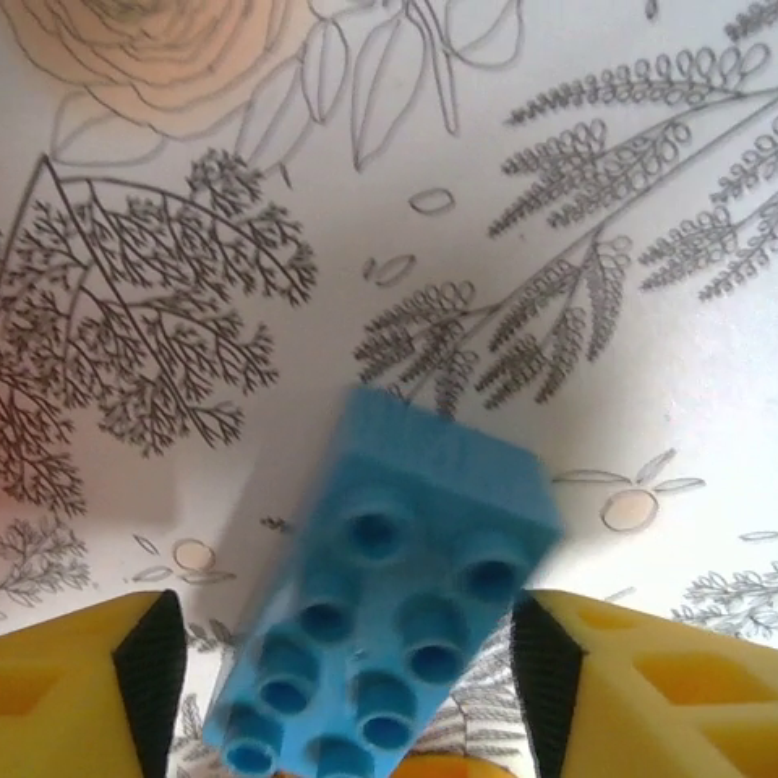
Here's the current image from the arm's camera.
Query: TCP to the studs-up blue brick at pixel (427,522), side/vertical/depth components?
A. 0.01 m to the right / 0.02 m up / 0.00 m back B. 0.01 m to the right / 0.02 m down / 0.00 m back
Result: A
